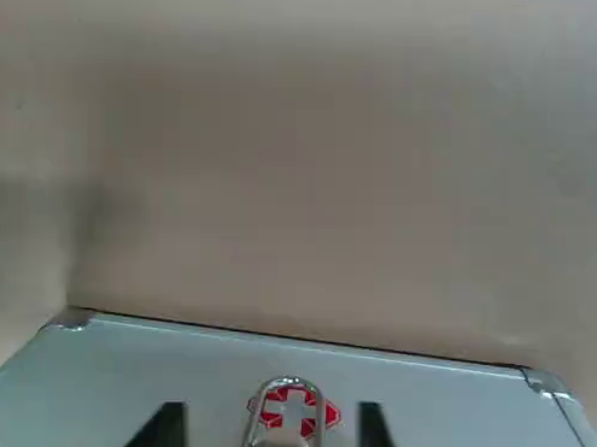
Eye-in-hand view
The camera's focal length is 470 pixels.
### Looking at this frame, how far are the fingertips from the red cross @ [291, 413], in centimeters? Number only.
1.3

